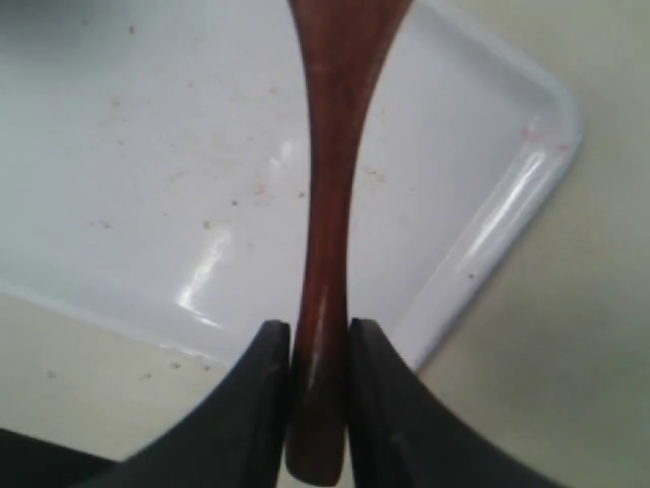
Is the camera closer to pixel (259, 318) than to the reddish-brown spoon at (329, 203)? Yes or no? No
